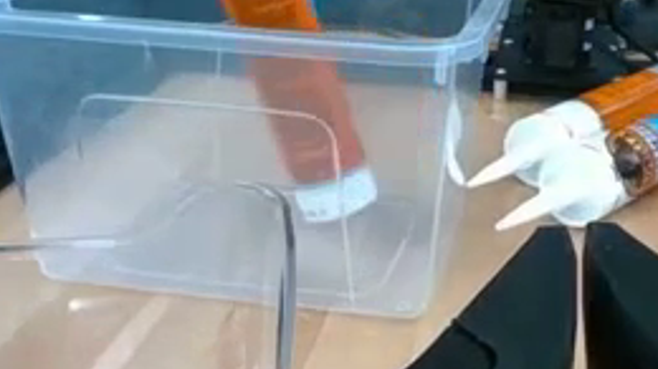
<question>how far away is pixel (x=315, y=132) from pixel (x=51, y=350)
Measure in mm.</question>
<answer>158</answer>
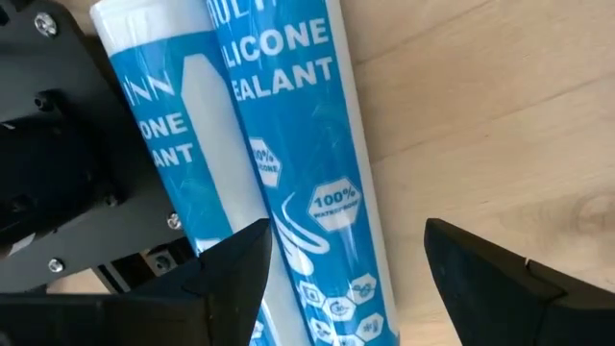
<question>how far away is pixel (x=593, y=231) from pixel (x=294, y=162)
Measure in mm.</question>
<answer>149</answer>
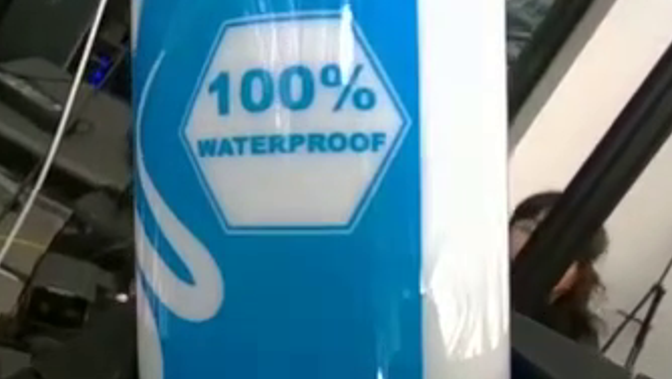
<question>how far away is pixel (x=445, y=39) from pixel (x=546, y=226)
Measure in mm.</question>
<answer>540</answer>
